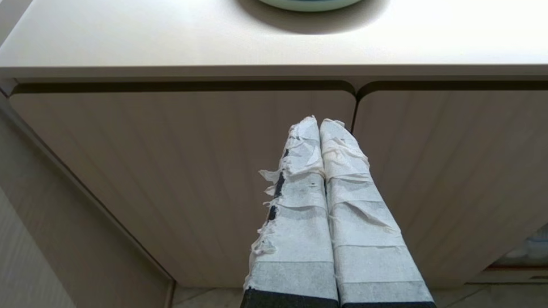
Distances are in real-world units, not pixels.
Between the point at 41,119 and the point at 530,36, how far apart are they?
584 millimetres

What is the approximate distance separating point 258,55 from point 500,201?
0.49 m

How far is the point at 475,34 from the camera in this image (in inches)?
15.52

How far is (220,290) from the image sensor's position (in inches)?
45.47

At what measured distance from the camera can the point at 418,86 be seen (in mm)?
397

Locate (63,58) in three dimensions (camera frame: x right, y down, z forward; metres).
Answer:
(-0.225, -0.103, 0.398)

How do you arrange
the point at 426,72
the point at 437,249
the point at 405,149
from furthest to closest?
the point at 437,249, the point at 405,149, the point at 426,72

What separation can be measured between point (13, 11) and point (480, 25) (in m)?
0.54

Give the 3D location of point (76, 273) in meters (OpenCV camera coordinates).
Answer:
(-0.361, 0.219, 0.678)

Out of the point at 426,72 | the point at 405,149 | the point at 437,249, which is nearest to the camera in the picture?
the point at 426,72

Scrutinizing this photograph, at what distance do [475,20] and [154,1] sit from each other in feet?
1.24

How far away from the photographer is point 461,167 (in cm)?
52.0

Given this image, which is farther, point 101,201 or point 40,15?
point 101,201

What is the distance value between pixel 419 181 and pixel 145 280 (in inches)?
29.53

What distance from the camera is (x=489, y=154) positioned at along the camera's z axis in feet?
1.61

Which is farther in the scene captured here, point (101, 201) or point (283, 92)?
point (101, 201)

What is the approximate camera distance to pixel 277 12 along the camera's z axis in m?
0.43

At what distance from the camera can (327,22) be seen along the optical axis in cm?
41.3

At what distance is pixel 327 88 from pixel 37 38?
13.07 inches

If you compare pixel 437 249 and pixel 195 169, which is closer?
pixel 195 169

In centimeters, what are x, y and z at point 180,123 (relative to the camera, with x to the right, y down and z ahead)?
(-11.5, -3.8, 45.7)

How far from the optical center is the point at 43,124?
473 mm

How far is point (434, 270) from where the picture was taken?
3.065 ft
